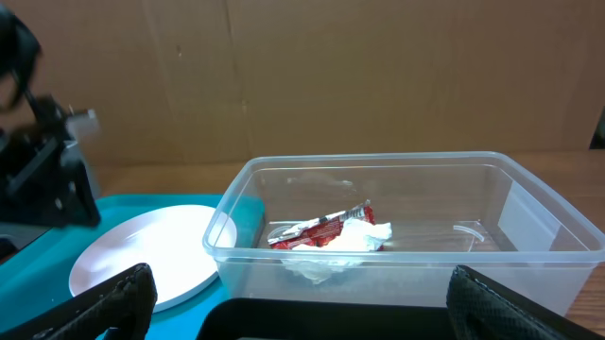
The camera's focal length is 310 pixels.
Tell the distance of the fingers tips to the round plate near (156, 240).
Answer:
approximately 0.375 metres
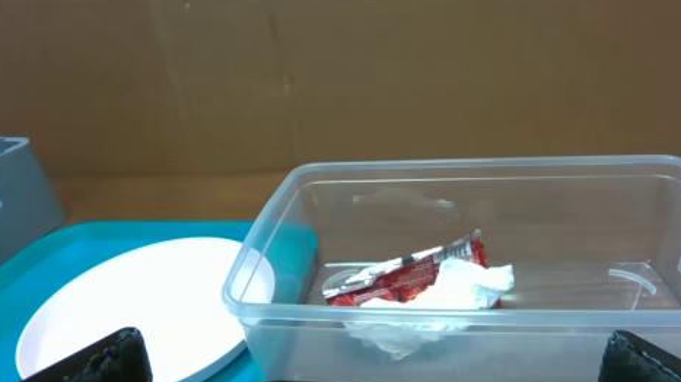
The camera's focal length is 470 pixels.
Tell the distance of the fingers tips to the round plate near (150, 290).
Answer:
approximately 0.377 metres
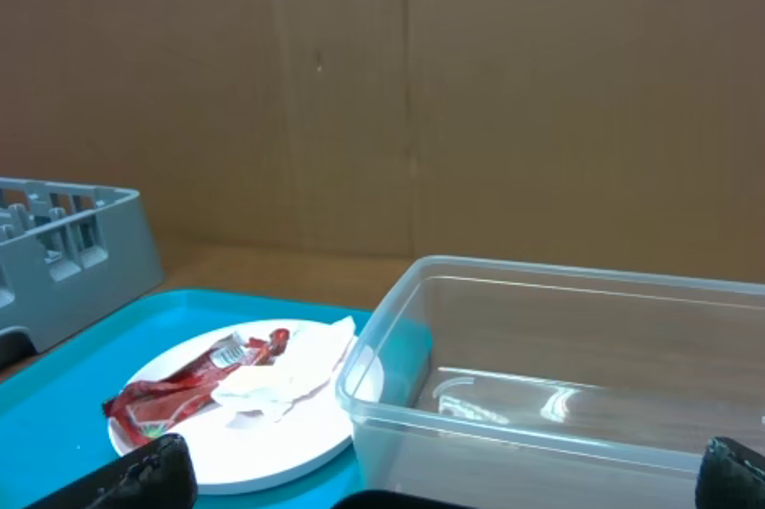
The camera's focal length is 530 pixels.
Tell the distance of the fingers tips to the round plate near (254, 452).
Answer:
approximately 0.291 metres
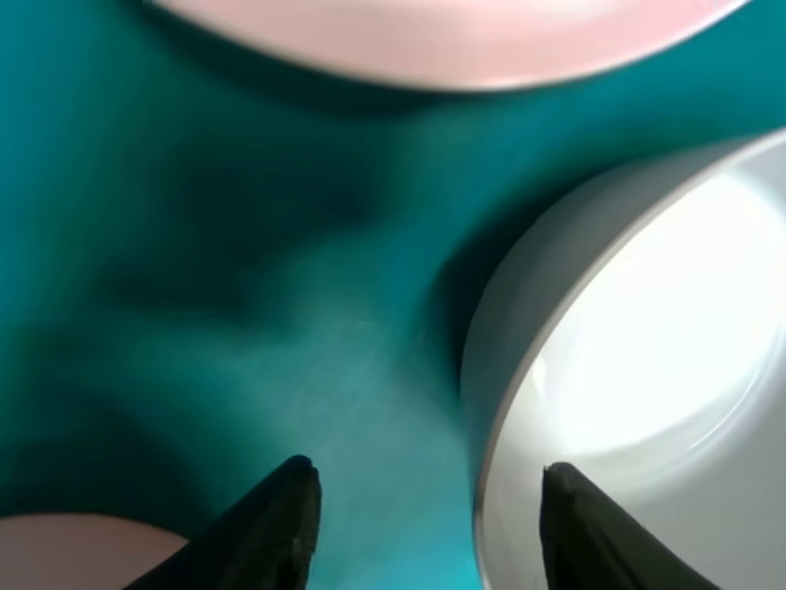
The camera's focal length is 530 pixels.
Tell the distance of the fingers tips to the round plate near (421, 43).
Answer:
approximately 0.076 metres
